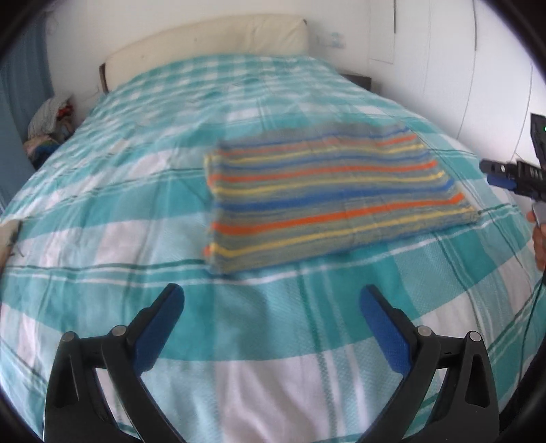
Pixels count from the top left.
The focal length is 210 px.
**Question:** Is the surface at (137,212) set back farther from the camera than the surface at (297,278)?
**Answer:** Yes

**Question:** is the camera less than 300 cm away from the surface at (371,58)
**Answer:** Yes

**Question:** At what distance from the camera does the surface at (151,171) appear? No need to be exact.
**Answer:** Along the camera's viewing axis, the surface at (151,171) is 31 cm out.

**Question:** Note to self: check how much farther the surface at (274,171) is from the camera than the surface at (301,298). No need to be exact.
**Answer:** Relative to the camera, the surface at (274,171) is deeper than the surface at (301,298) by 12 cm.

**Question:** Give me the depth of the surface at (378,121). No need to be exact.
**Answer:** The surface at (378,121) has a depth from the camera of 40 cm.

